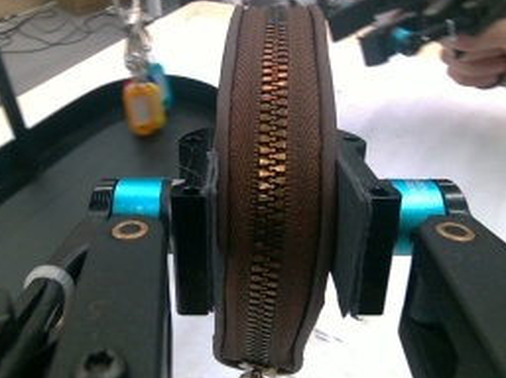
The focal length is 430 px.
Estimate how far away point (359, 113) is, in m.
0.408
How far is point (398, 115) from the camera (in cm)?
40.4
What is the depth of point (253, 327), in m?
0.096
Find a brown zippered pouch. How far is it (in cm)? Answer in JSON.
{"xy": [272, 180], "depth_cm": 8.6}
